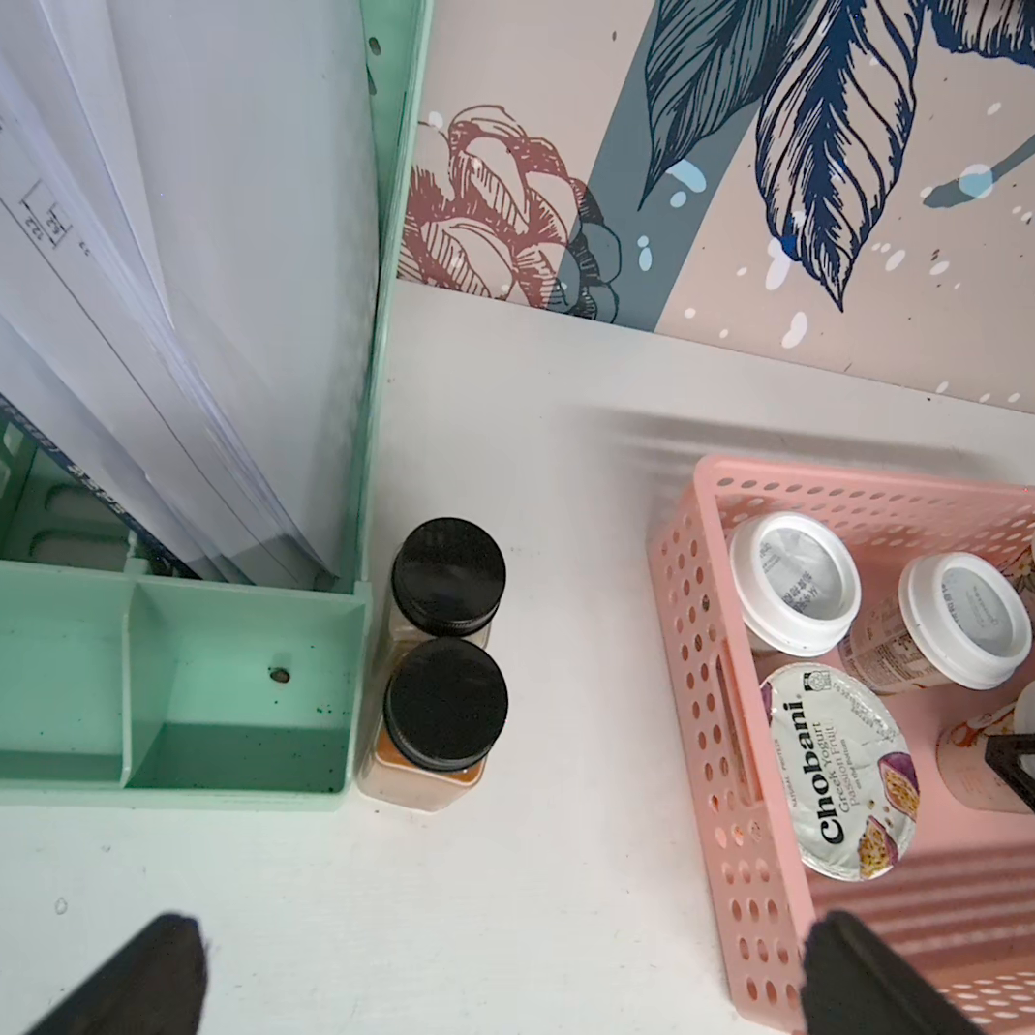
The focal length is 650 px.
Relative to the camera, the lid near (449,563) sits at a depth of 0.247 meters.
The white-lidded jar near (791,563) lies at roughly 0.336 meters from the camera.
Width-wise, the lid near (449,563) comes in at 0.042 meters.
